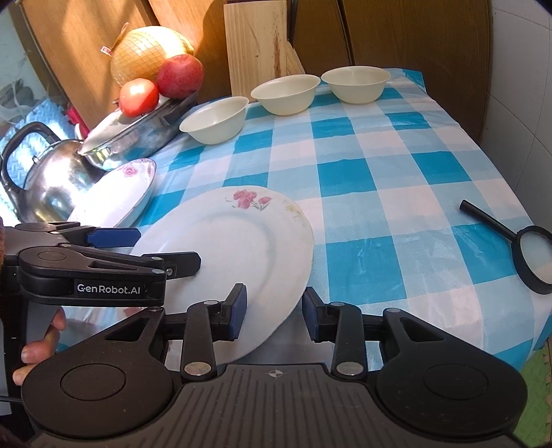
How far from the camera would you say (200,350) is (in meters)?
0.07

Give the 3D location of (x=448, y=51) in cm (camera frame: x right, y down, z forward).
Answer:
(38.1, -40.1, 36.0)

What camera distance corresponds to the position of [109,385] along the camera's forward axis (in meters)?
0.04

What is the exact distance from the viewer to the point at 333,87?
341 mm

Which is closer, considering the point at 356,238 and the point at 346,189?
the point at 356,238

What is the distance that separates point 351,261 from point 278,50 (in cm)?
39.7

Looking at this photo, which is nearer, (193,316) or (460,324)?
(193,316)

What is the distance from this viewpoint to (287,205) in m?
0.19

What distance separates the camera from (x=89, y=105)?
0.53 meters

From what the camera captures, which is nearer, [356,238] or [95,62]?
[356,238]

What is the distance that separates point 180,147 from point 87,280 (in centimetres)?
36.8

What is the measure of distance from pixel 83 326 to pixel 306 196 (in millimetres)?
284

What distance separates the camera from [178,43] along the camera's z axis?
0.36 m

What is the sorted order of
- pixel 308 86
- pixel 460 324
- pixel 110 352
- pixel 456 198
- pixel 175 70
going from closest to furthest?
1. pixel 110 352
2. pixel 460 324
3. pixel 456 198
4. pixel 175 70
5. pixel 308 86

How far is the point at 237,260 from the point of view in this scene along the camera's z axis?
179 millimetres

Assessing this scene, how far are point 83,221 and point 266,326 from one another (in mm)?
355

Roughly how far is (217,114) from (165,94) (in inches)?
3.89

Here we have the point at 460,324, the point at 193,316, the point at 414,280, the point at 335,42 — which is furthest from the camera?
the point at 335,42

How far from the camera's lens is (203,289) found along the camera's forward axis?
17.4cm

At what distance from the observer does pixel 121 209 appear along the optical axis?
1.060 feet

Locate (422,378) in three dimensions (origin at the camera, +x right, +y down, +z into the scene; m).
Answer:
(0.035, 0.035, 0.048)

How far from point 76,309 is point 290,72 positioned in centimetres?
50.3

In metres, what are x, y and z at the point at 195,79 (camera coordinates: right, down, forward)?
(-0.132, -0.253, 0.354)
